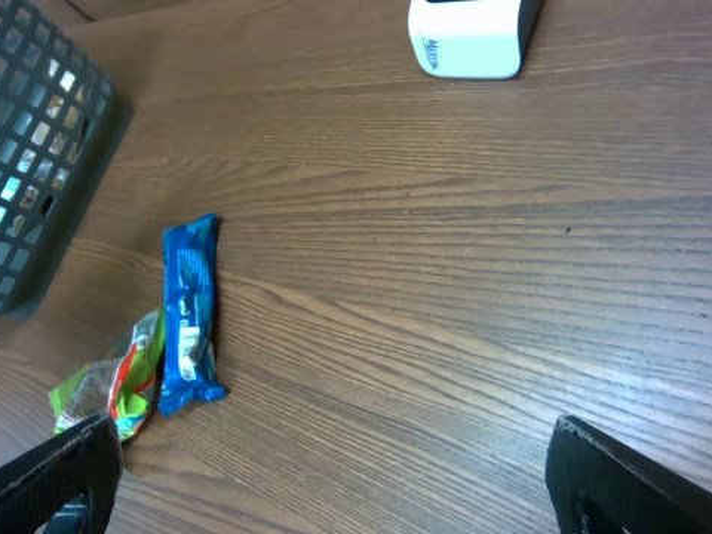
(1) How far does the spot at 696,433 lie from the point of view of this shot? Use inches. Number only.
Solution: 10.6
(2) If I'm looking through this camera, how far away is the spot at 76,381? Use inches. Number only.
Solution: 18.1
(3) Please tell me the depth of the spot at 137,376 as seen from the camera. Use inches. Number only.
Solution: 16.3
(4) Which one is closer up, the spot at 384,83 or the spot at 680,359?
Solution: spot at 680,359
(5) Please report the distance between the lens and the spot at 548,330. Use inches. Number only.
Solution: 12.6
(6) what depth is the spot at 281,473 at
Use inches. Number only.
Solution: 14.5
